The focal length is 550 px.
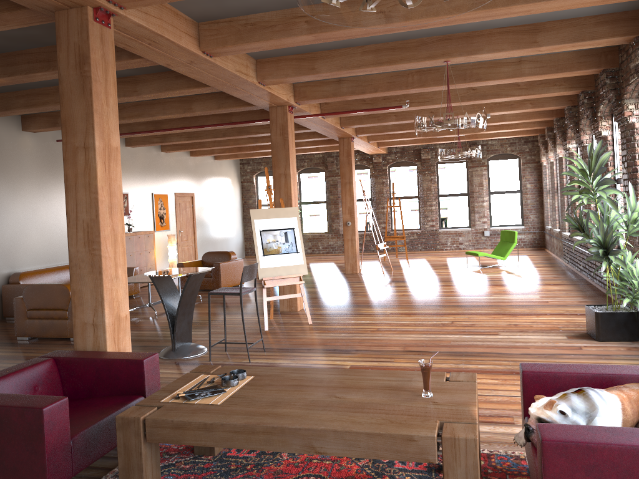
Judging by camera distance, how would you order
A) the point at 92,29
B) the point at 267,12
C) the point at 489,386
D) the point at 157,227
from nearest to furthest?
the point at 92,29 → the point at 489,386 → the point at 267,12 → the point at 157,227

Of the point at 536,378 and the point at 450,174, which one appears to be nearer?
the point at 536,378

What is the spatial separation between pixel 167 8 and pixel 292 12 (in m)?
1.12

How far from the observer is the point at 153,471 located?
2.81m

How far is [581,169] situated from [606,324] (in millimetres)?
1622

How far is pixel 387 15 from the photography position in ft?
7.97

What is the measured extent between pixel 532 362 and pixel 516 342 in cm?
75

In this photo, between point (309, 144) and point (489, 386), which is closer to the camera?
point (489, 386)

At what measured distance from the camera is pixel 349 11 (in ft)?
7.85

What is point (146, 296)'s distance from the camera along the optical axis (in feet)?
34.9

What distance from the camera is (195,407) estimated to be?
283 centimetres

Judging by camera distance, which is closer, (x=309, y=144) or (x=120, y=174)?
(x=120, y=174)

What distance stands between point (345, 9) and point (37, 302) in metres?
6.42

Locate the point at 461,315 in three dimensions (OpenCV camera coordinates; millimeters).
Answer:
(1902, 1358, 7406)

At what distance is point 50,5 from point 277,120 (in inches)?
177

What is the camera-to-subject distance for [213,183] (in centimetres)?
1642

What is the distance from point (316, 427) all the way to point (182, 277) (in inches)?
356

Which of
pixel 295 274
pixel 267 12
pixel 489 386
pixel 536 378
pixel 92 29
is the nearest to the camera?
pixel 536 378

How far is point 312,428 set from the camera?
249 centimetres

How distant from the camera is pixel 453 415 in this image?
8.36 feet

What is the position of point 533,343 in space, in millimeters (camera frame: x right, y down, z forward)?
(2250, 1359, 5803)

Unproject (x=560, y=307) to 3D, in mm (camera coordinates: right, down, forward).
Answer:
(3290, 1284, 7560)

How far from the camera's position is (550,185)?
1425 centimetres
